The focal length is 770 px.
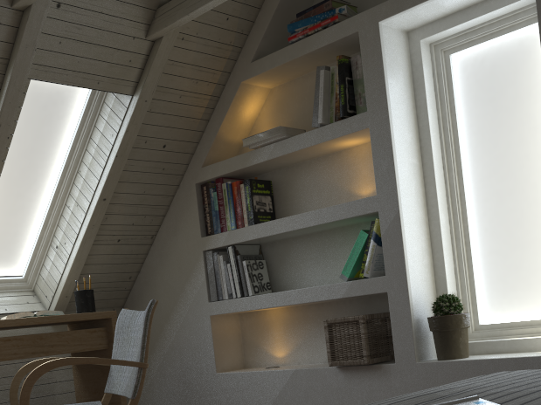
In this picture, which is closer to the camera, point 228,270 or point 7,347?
point 7,347

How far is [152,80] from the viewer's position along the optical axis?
3359 mm

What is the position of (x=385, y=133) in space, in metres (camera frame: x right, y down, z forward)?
(0.44, -0.26, 3.10)

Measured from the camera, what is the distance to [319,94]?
10.8ft

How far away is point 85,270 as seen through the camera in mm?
3833

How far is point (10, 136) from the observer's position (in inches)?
123

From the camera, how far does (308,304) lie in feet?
11.7

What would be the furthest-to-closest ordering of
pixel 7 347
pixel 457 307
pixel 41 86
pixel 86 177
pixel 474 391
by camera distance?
pixel 86 177
pixel 41 86
pixel 7 347
pixel 457 307
pixel 474 391

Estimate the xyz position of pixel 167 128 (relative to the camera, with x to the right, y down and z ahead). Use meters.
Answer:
(-0.48, -0.33, 3.63)

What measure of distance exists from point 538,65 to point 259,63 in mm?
1169

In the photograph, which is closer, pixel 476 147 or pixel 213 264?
pixel 476 147

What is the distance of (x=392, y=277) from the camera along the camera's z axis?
3.04m

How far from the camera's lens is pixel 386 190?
3080 mm

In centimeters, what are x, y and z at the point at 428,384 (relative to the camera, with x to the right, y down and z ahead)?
(61, 69, 290)

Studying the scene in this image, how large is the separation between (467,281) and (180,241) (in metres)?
1.46

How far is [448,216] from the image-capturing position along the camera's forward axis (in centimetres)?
320

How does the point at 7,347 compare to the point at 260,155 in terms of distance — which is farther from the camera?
the point at 260,155

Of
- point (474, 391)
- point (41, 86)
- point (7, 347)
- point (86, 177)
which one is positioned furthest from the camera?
point (86, 177)

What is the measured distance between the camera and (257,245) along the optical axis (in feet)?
12.4

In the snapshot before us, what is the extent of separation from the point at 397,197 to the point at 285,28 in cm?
103

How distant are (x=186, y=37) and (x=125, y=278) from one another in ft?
4.42

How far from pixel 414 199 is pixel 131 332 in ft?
4.05

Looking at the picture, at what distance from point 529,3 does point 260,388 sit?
1.91 meters
